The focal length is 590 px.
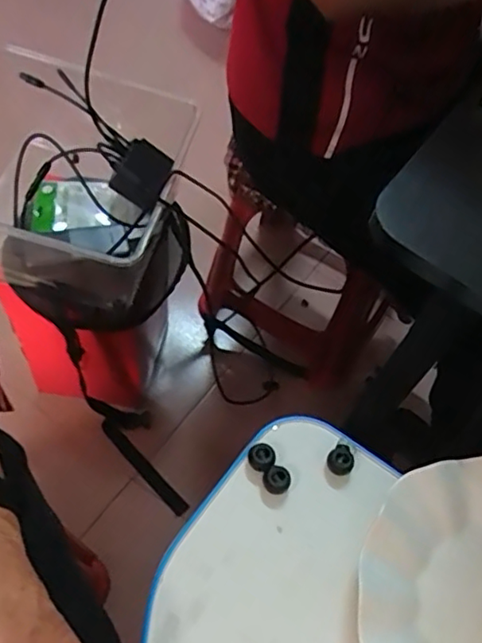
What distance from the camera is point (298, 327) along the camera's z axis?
1.101 m

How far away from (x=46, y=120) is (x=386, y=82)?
480 millimetres

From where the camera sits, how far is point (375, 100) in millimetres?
670

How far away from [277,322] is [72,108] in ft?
1.619

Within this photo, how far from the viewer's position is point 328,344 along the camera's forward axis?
1.128m

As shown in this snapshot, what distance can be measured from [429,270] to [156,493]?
2.520ft

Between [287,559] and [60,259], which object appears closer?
[287,559]

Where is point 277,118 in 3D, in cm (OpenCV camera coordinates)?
(4.4, -23.8, 70.3)

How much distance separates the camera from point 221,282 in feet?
3.667

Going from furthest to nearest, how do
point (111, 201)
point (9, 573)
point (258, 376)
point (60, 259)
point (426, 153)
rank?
point (258, 376) > point (111, 201) > point (60, 259) > point (426, 153) > point (9, 573)

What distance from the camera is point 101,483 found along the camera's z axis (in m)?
1.002

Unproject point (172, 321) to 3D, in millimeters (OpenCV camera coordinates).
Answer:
(-140, 2, 1223)

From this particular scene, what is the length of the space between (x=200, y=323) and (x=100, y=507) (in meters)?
0.403

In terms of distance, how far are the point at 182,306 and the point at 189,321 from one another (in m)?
0.032

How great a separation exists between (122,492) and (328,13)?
31.43 inches

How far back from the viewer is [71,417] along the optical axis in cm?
104.4

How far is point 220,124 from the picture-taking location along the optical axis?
72.89 inches

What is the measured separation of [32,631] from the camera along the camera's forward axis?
0.257m

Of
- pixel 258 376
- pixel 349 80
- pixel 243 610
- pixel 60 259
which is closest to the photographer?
pixel 243 610

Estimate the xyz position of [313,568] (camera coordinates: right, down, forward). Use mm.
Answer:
(44, 150, 349)

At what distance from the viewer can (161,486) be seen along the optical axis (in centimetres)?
101.7

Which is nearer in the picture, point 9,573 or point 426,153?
point 9,573

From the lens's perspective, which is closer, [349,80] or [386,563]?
[386,563]
